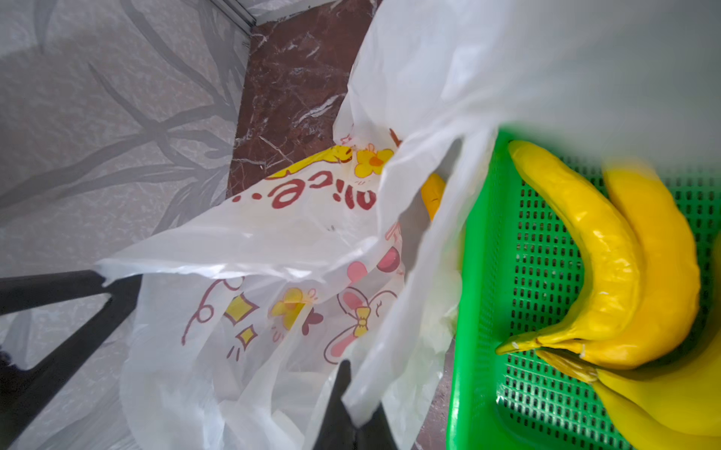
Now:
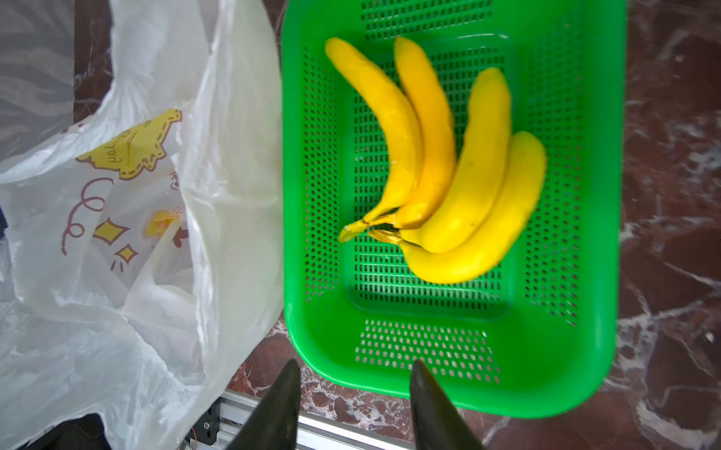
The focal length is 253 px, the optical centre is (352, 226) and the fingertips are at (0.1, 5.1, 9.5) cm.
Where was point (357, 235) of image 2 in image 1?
[521, 351]
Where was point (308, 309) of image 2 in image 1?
[470, 439]
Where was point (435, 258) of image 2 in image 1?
[672, 436]
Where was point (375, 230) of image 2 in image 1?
[550, 353]
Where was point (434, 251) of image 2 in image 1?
[676, 429]
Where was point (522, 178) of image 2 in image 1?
out of view
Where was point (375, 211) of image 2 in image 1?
[559, 335]
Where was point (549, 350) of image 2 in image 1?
out of view
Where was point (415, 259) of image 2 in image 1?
[628, 420]
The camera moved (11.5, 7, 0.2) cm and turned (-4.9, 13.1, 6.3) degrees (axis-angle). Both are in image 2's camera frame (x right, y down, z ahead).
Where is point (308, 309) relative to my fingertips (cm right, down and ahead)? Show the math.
Match in image 1: (470, 439)
Lens distortion: small
Corrected for the turn = (470, 439) rotated by (4.9, -13.1, -6.3) degrees = (419, 381)
Parallax in x = 419 − 308 = 111 px
Pixels from centre = 419 − 352 = 67 px
Depth = (focal length × move right − pixels from centre × move ahead) / parallax = (253 × 11.5 − 67 × 0.2) / 111 = (2909.5 − 13.4) / 111 = 2896.1 / 111 = 26.1 cm
Right of the camera ≈ -4.5 cm
Down from the camera ≈ 8.0 cm
Offset = (right, down, depth) − fingertips = (-4.5, 8.0, 26.1) − (0.1, 5.1, 9.5) = (-4.6, 2.9, 16.6) cm
Is that point where the fingertips would close? no
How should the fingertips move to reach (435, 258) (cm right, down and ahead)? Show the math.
Match in image 1: (672, 436)
Lens distortion: small
Corrected for the turn = (672, 436) rotated by (4.9, -13.1, -6.3) degrees = (557, 340)
Parallax in x = 557 − 435 = 122 px
Pixels from centre = 557 − 352 = 205 px
Depth = (focal length × move right − pixels from centre × move ahead) / parallax = (253 × 11.5 − 205 × 0.2) / 122 = (2909.5 − 41) / 122 = 2868.5 / 122 = 23.5 cm
Right of the camera ≈ 7.7 cm
Down from the camera ≈ 2.8 cm
Offset = (right, down, depth) − fingertips = (7.7, 2.8, 23.5) − (0.1, 5.1, 9.5) = (7.6, -2.3, 14.0) cm
Is that point where the fingertips would close? no
